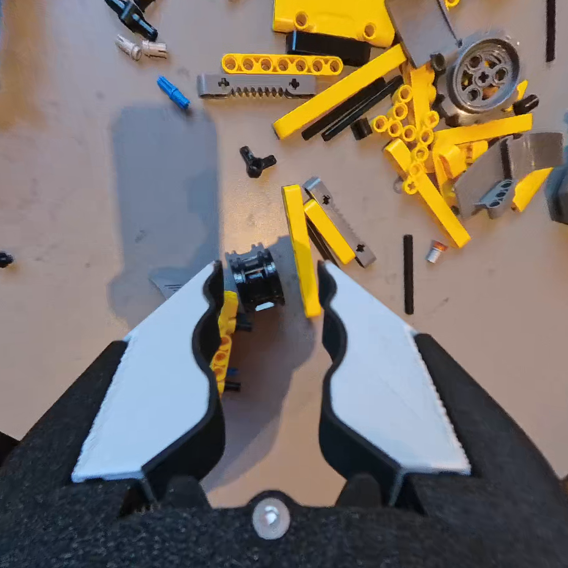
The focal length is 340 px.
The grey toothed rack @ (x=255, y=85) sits 16 cm from the camera.
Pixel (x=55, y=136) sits 16 cm from the camera.
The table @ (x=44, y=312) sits 17 cm from the camera.
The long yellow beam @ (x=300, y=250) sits 18 cm from the camera.
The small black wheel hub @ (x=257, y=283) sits 16 cm from the camera.
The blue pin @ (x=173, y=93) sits 16 cm from the camera.
